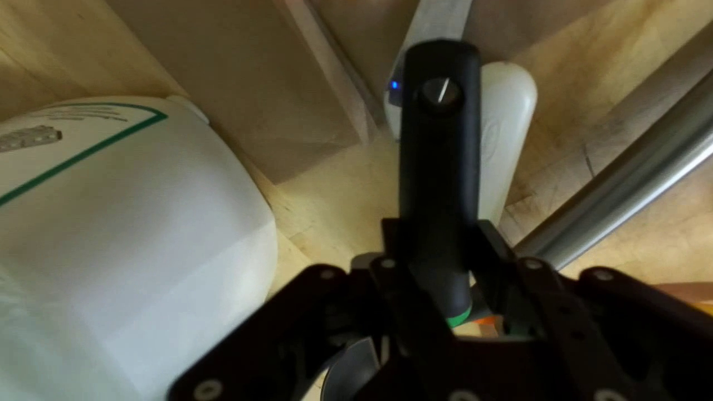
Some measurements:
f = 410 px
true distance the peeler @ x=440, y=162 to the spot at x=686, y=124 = 3.5 in
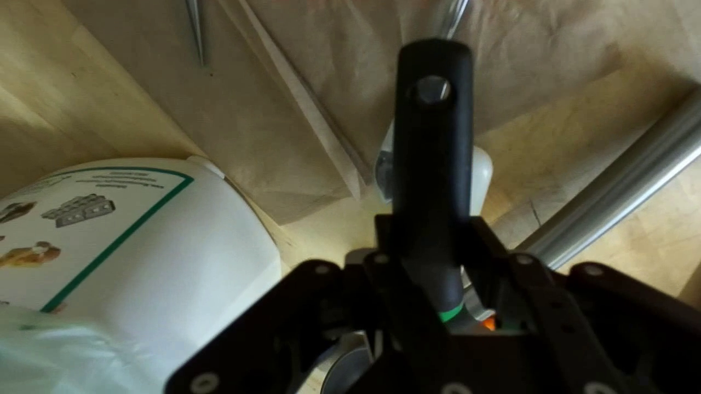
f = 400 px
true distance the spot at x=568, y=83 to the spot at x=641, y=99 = 1.2 in
